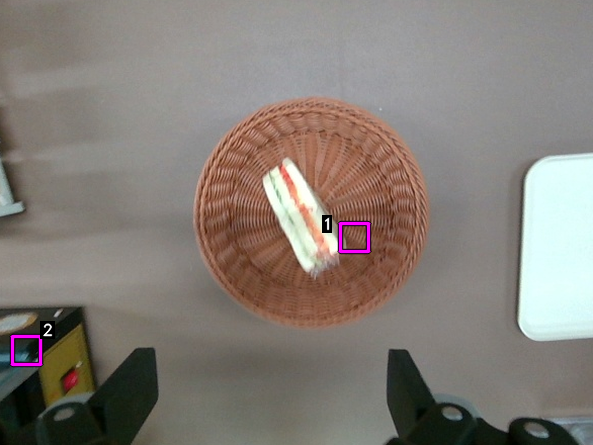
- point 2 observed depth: 47.1 centimetres
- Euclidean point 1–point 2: 42.9 centimetres
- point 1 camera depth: 53.6 centimetres
